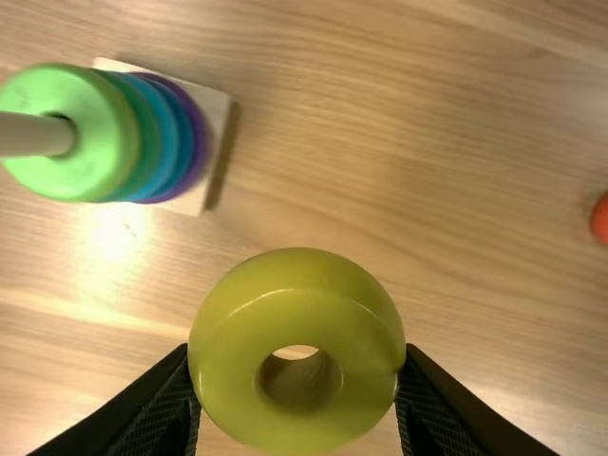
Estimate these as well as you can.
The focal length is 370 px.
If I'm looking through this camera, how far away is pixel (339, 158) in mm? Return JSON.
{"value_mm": 264}

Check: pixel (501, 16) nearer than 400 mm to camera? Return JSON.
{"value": true}

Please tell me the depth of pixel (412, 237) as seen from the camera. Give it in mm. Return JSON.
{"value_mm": 280}

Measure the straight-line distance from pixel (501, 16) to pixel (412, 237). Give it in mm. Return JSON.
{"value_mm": 162}

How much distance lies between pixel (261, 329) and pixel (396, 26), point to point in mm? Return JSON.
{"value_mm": 241}

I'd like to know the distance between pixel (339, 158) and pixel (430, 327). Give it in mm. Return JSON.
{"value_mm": 156}

